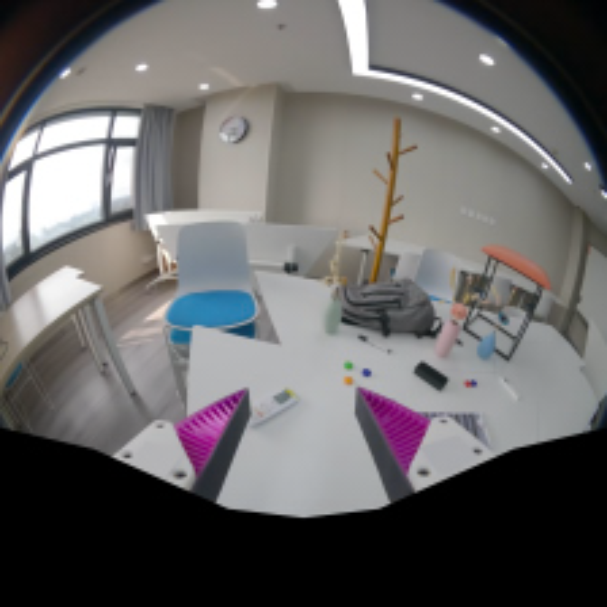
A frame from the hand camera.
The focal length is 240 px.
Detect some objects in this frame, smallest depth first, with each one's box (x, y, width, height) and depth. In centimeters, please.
1. white remote control: [249, 388, 49, 37]; 59.2 cm
2. black case: [415, 363, 32, 27]; 70.7 cm
3. pink bottle: [436, 320, 25, 38]; 78.5 cm
4. blue bottle: [477, 331, 19, 29]; 79.7 cm
5. green bottle: [325, 287, 16, 46]; 87.1 cm
6. gray backpack: [339, 279, 103, 57]; 95.0 cm
7. blue and white chair: [165, 222, 95, 179]; 125.9 cm
8. blue and white chair: [415, 249, 43, 55]; 174.3 cm
9. round wall clock: [219, 117, 30, 27]; 201.6 cm

